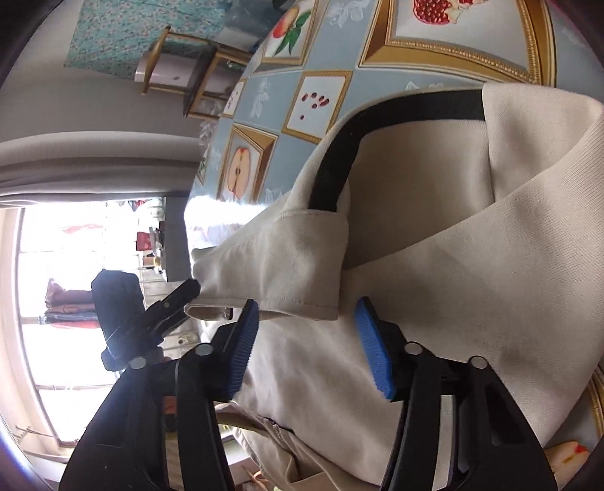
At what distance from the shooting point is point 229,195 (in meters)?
0.267

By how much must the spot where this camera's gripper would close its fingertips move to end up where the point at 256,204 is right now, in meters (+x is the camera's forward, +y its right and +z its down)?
(0.088, -0.051, -0.078)

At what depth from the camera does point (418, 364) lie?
0.063 m

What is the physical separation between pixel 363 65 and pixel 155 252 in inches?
57.82

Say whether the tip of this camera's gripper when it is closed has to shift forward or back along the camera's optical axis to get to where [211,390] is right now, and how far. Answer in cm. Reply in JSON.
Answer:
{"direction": "back", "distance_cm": 7.1}

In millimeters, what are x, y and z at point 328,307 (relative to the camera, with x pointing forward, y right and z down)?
(119, 11, 31)

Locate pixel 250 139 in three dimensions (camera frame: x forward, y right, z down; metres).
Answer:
(0.226, -0.062, -0.117)

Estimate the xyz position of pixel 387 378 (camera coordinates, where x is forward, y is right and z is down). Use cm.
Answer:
(6.4, 2.6, 4.2)

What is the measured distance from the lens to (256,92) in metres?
0.218

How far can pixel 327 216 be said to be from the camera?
0.384 feet

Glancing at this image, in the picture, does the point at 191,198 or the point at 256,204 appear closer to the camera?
the point at 256,204

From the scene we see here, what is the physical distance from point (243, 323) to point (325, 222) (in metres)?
0.063

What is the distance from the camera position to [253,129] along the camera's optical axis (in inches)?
8.70

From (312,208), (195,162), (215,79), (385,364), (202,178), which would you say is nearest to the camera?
(385,364)

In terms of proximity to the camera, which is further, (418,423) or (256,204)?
(256,204)

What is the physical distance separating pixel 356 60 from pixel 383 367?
0.174 meters

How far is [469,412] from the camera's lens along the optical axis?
0.141ft

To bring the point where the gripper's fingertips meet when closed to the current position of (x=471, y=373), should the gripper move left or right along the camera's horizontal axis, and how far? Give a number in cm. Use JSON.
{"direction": "right", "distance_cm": 5.2}

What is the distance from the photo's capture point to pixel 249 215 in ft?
0.747

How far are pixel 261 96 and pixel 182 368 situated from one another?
252 mm

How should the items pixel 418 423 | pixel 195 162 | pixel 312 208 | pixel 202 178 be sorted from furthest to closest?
pixel 195 162, pixel 202 178, pixel 312 208, pixel 418 423

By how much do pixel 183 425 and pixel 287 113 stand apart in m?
0.213

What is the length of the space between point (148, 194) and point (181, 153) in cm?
39.3

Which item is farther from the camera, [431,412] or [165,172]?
[165,172]

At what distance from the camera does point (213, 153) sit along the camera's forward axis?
0.316 m

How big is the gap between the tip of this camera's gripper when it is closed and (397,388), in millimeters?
76

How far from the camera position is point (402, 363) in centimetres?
6.7
